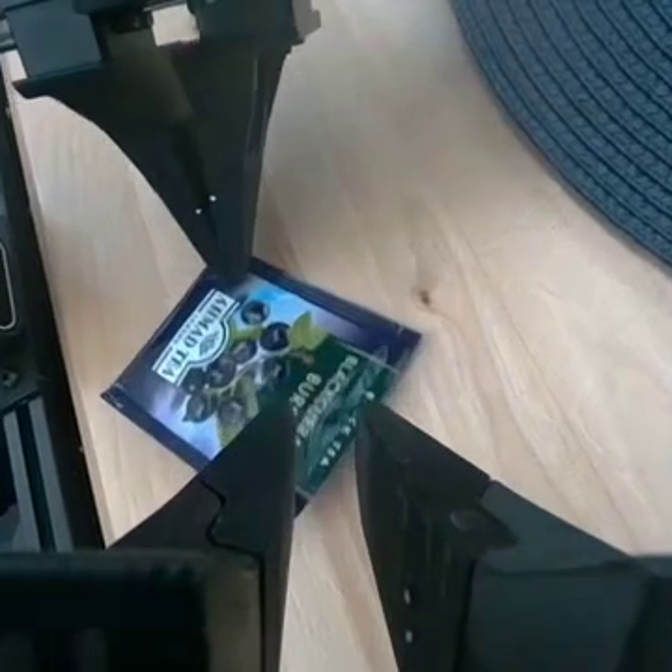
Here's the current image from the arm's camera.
Query: how far till the fingertips are even with the black frame rail at 32,374
Use millimetres. Number only.
Result: 97
Query: Is the robot's tool lined up with the black frame rail at 32,374, allowing 50 millimetres of error?
Result: no
